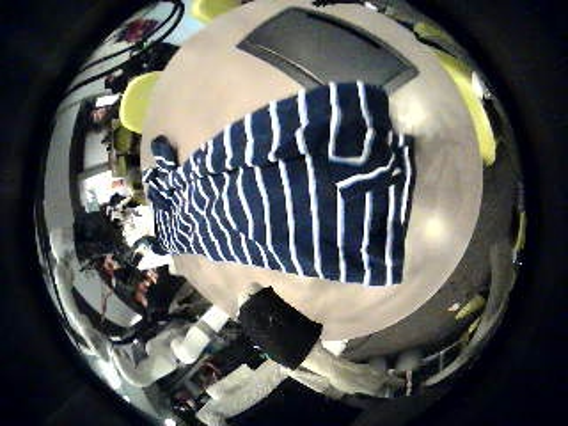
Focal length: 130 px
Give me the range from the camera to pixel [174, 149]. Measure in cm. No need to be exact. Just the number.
24
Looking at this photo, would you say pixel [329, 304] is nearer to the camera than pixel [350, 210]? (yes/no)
no
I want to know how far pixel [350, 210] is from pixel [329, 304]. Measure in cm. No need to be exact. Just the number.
17
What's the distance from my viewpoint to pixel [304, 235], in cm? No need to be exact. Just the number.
15
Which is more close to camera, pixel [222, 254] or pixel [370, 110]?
pixel [370, 110]
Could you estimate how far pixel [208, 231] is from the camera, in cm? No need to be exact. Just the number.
20
